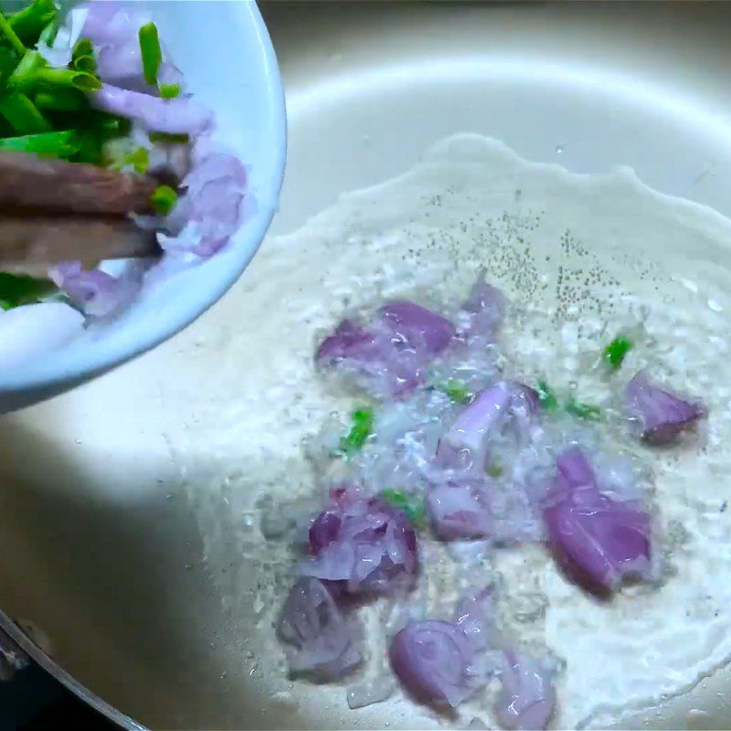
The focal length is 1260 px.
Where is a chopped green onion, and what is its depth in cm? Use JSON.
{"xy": [66, 79], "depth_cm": 29.4}
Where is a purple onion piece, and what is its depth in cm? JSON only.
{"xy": [595, 530], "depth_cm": 33.3}
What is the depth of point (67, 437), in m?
0.375
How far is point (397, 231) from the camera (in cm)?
40.4
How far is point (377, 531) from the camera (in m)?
0.334
